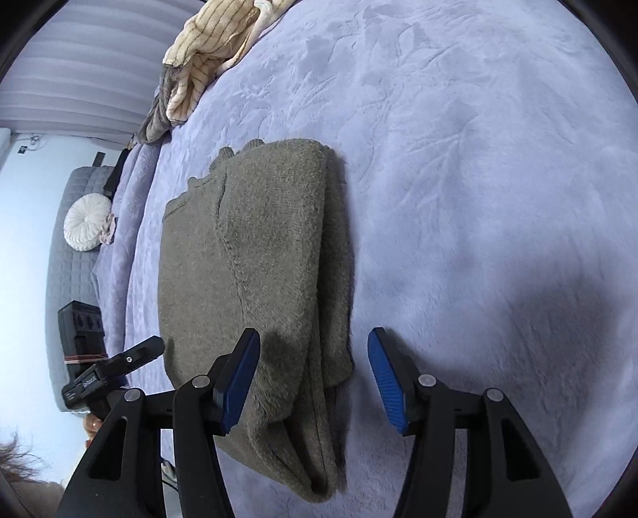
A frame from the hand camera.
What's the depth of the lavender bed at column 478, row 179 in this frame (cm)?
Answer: Maybe 8.9 centimeters.
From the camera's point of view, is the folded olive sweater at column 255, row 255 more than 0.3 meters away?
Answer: no
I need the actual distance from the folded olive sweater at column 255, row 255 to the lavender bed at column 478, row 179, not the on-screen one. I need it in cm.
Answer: The distance is about 13.1 centimeters.
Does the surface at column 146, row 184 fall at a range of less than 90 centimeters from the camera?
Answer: yes
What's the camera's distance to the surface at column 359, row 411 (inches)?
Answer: 4.8 inches or so.
